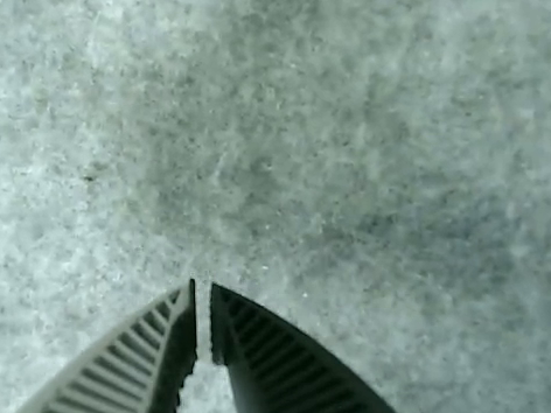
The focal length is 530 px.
What's the straight distance from the surface at x=520, y=204 over to the surface at x=389, y=117, in cm? Leave out the unit. Answer: 3.4
Say how far the surface at x=121, y=361 is from the surface at x=213, y=85. Report lengths in cm. Leave out the unit. Answer: 6.4
Please compute the straight-line distance between the surface at x=494, y=324 and the surface at x=480, y=380. Report lengths in cm. Leave out the unit. Answer: 1.4
Is the surface at x=213, y=85 out past 30 cm from the camera? Answer: No.
